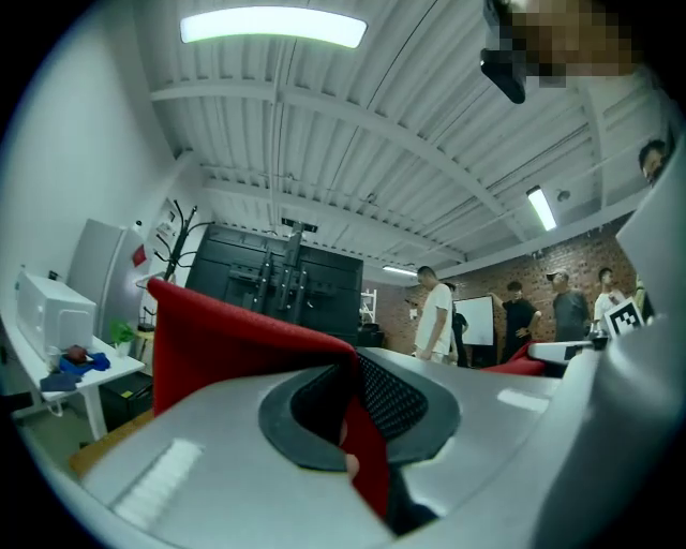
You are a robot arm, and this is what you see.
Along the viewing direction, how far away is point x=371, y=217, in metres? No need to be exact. 2.58 m.
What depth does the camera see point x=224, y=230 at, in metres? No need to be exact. 0.92 m.
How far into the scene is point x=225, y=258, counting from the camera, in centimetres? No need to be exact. 87 cm.
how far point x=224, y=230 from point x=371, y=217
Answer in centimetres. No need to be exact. 216 cm.
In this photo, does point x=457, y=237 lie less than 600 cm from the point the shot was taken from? Yes.
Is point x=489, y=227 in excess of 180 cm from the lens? Yes.
